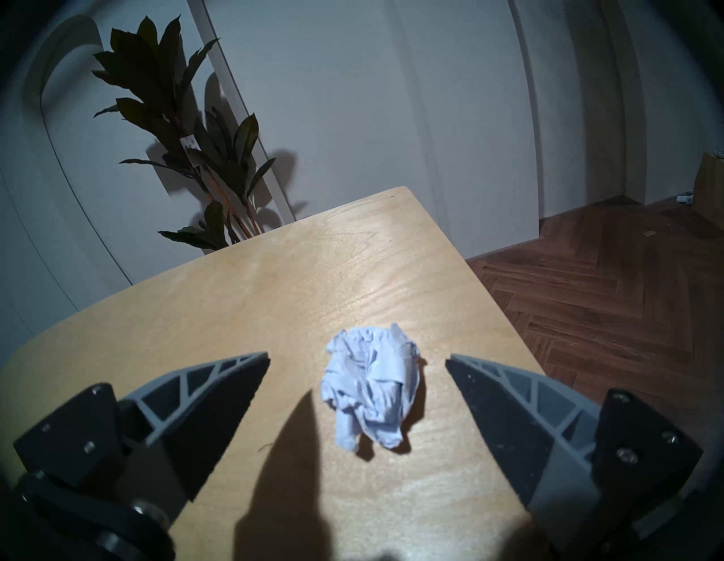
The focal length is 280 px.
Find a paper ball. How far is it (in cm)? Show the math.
Position in the image: (370, 382)
Opposite edges: (320, 391), (418, 384)
Apparent size = √((418 − 320)² + (391 − 384)²) = 98 px
Actual size ≈ 3.8 cm
Depth = focal length × actual size ÷ apparent size = 280 × 3.8 ÷ 98 = 10.9 cm
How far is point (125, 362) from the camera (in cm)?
22.8
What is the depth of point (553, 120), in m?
1.291
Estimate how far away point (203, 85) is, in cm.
103.2
